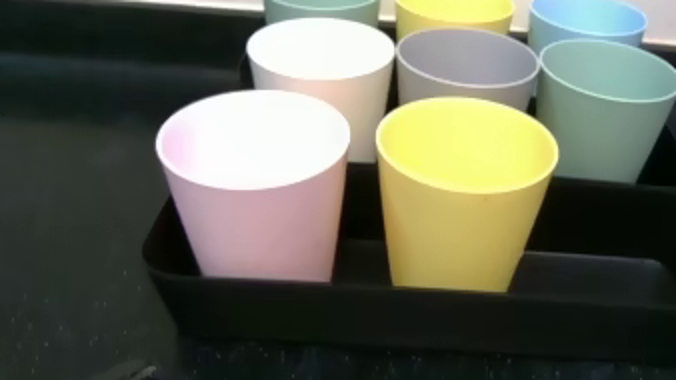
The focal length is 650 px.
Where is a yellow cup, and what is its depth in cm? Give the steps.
Location: (467, 153)
Opposite edges: (467, 99), (467, 289)
Size in the image = 289 − 99 = 190 px
Real size ≈ 8.7 cm
Depth = focal length × real size / size in the image = 650 × 8.7 / 190 = 29.8 cm
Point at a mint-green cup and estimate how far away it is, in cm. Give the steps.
Location: (597, 105)
Opposite edges: (538, 104), (667, 116)
Size in the image = √((667 − 538)² + (116 − 104)²) = 130 px
Real size ≈ 6.7 cm
Depth = focal length × real size / size in the image = 650 × 6.7 / 130 = 33.5 cm
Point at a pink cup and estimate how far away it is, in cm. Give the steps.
Location: (255, 145)
Opposite edges: (246, 277), (255, 90)
Size in the image = √((255 − 246)² + (277 − 90)²) = 187 px
Real size ≈ 8.5 cm
Depth = focal length × real size / size in the image = 650 × 8.5 / 187 = 29.5 cm
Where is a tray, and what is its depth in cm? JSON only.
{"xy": [649, 317], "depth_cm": 27.2}
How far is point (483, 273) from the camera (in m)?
0.275
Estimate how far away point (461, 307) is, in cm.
26.9
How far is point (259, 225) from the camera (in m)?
0.251
